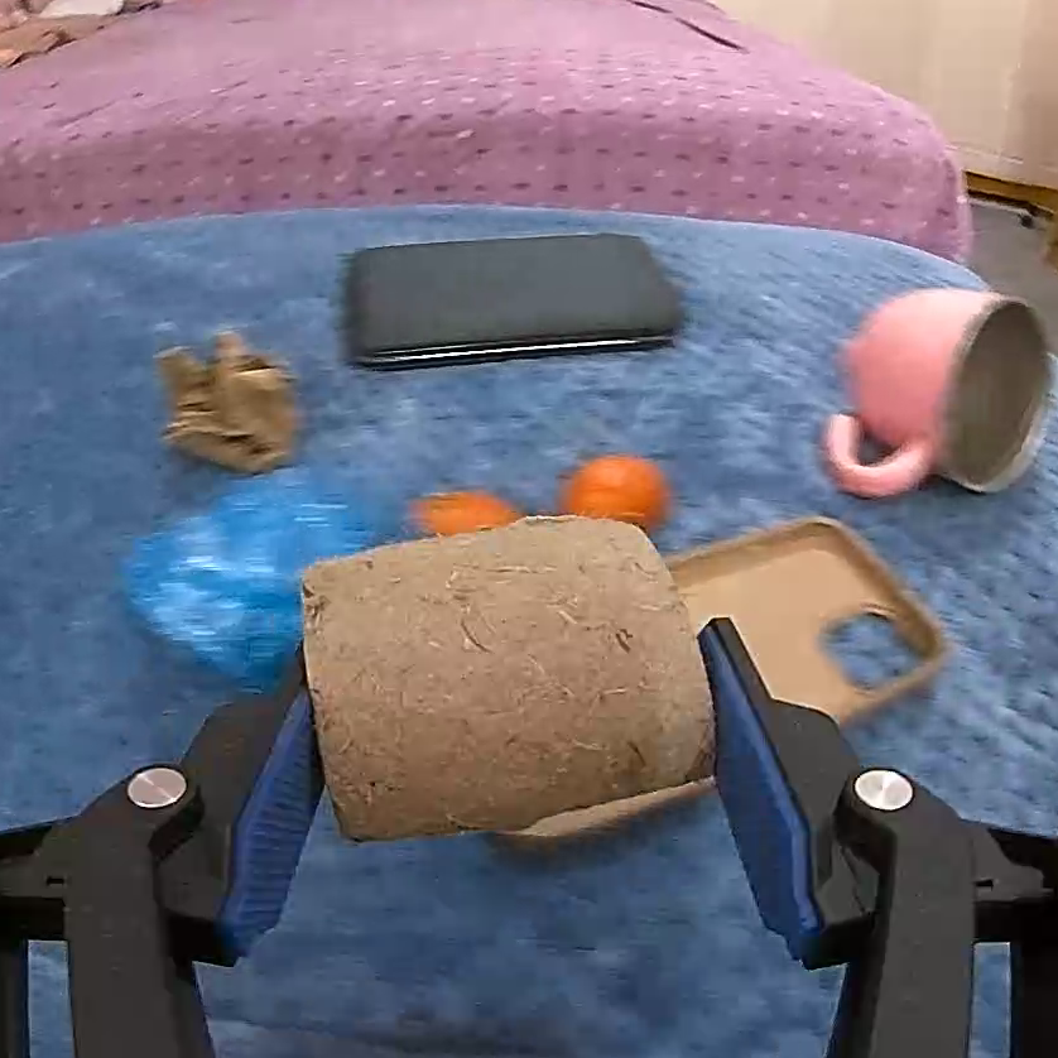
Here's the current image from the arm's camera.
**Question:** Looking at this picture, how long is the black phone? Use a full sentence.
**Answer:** In the real world, the longest dimension of the black phone is about 0.157 metres.

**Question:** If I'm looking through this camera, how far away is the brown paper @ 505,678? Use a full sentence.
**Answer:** The brown paper @ 505,678 lies at roughly 0.100 metres from the camera.

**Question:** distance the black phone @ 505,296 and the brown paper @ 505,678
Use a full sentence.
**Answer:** The Euclidean distance from the black phone @ 505,296 to the brown paper @ 505,678 measures 0.277 metres.

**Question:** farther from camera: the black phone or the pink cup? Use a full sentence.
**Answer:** When the black phone and the pink cup are compared by camera distance, the farther is the black phone.

